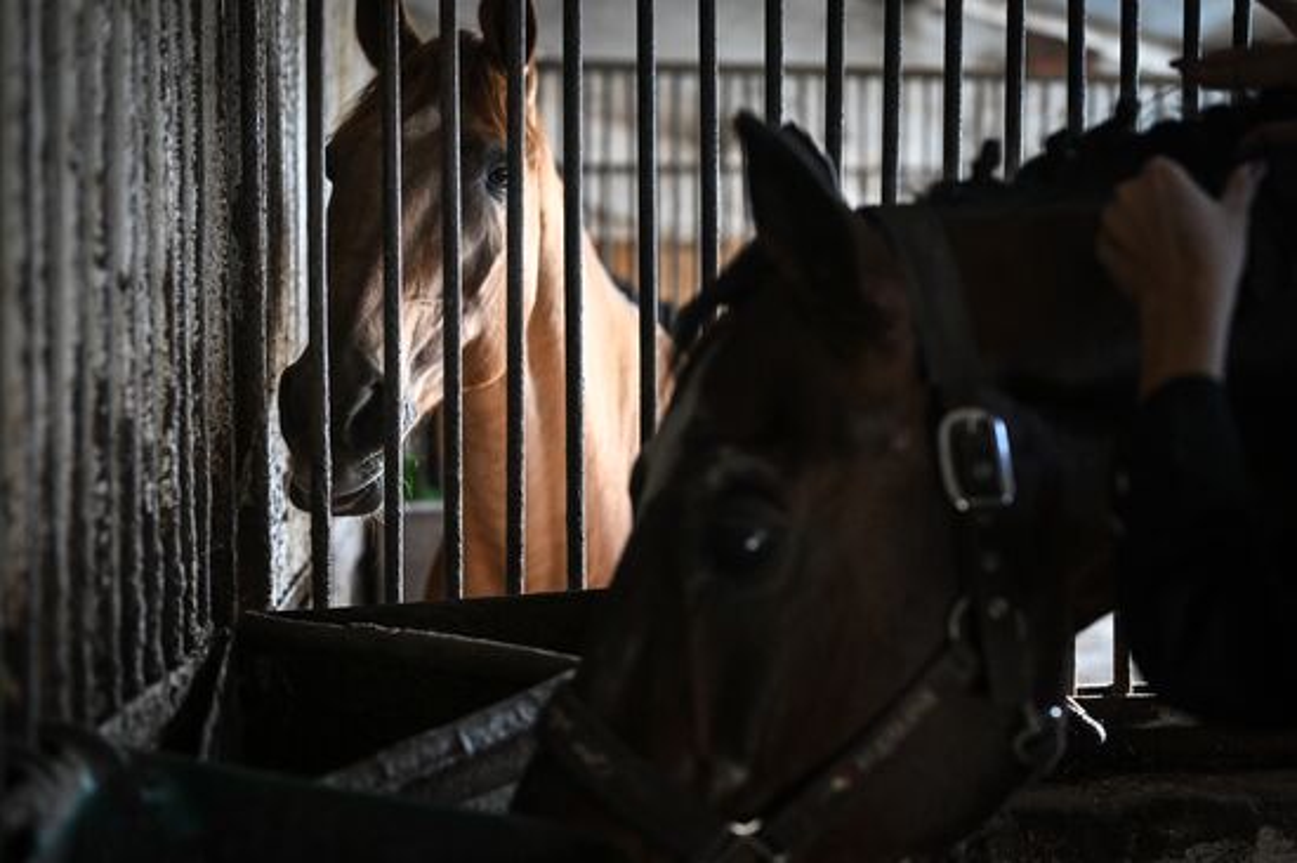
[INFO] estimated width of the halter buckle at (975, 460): 0.04 m
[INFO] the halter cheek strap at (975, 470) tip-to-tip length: 0.31 m
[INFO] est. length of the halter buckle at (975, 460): 0.05 m
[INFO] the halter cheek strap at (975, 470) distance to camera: 1.23 m
